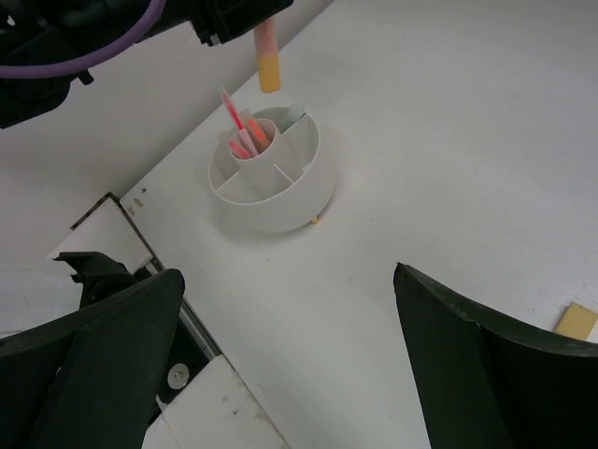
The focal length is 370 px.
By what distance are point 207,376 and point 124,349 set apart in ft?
1.19

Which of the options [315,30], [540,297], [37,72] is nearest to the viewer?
[37,72]

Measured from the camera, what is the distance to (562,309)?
1.097 feet

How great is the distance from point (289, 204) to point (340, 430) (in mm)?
236

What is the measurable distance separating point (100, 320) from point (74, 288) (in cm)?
31.8

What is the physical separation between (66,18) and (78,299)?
24.7 cm

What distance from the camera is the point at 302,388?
15.16 inches

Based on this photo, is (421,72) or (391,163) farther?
(421,72)

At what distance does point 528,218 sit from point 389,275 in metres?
0.16

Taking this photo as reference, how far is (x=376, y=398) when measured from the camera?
1.165 feet

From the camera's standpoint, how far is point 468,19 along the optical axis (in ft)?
1.82

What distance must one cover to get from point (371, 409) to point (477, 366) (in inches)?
12.21

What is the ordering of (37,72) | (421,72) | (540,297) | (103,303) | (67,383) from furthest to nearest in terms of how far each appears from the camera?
1. (421,72)
2. (540,297)
3. (37,72)
4. (103,303)
5. (67,383)

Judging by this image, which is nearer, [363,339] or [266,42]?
[266,42]

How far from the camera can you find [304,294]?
436 mm

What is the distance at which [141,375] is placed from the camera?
0.365 feet

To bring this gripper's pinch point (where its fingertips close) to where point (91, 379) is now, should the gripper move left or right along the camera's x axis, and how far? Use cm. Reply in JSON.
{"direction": "left", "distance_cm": 4.4}

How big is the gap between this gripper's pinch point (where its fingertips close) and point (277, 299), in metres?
0.31

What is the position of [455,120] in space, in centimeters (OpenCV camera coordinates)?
(20.1, -13.8, 47.6)

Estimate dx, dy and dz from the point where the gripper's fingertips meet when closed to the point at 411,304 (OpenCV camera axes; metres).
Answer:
(0.043, 0.007, -0.022)

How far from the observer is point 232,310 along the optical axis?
462mm

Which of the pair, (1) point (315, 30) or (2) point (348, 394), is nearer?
(2) point (348, 394)

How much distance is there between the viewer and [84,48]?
0.942 feet

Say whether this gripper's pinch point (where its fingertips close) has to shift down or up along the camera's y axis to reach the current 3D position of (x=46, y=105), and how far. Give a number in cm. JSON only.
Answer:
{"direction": "up", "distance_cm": 11.4}

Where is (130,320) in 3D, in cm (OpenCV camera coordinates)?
(-4.8, 2.7, 10.4)

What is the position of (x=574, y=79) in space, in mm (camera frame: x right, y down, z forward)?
(332, -179, 443)

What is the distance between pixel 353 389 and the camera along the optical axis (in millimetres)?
366
